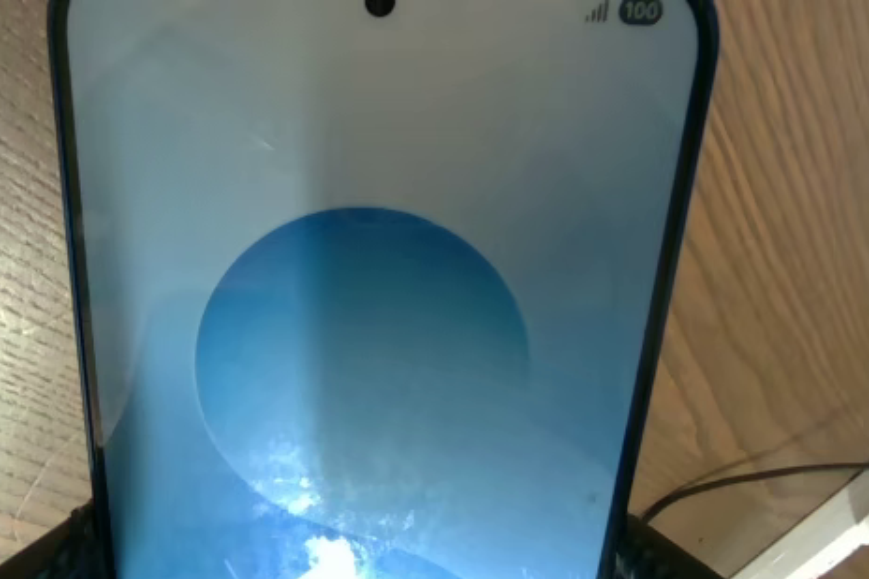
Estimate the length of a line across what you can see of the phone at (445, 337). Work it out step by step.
True span ≈ 7.6 cm
Opposite edges: (79, 337), (660, 337)
Apparent span = 660 - 79 = 581 px
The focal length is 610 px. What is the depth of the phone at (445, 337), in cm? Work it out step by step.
Depth = focal length · true span / apparent span = 610 · 7.6 / 581 = 8.0 cm
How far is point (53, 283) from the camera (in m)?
0.17
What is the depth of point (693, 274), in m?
0.26
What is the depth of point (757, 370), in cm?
32.0
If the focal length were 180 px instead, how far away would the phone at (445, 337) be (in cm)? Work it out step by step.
Depth = focal length · true span / apparent span = 180 · 7.6 / 581 = 2.4 cm
